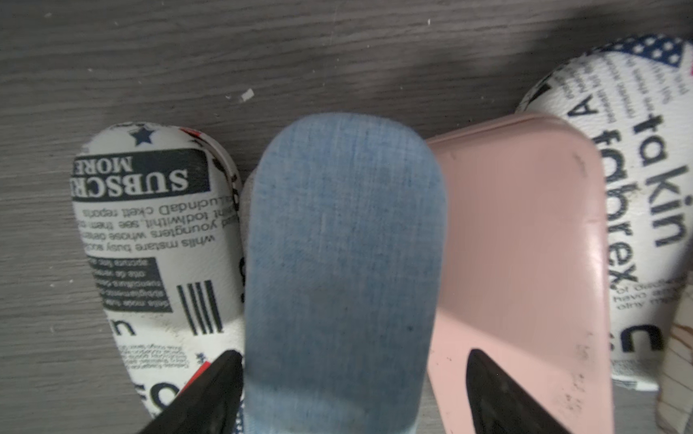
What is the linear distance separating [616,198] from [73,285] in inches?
9.63

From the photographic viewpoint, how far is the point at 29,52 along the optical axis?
0.11 meters

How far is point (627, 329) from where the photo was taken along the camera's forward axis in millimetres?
118

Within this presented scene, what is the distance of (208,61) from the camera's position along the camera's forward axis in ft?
0.36

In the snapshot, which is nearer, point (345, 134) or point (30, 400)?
point (345, 134)

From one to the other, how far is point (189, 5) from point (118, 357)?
17.2 centimetres

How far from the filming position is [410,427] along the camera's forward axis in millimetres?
79

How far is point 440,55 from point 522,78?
37 millimetres

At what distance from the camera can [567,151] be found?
7.5 cm

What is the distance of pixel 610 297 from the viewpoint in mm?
115

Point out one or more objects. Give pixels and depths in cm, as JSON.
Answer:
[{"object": "flag newspaper case", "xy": [148, 240], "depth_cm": 10.3}, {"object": "light blue case", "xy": [342, 253], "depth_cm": 7.1}, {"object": "pink case", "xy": [515, 253], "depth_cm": 8.8}]

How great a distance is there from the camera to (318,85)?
11.4 centimetres

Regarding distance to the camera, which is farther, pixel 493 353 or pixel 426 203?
pixel 493 353

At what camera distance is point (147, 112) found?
11.6 cm

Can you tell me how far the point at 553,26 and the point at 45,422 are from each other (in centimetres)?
33.2

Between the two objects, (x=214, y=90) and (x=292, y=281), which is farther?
(x=214, y=90)

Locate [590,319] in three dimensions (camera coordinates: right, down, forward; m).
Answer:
(0.079, 0.031, 0.088)

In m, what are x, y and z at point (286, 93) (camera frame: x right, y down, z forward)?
(-0.025, -0.049, 0.115)
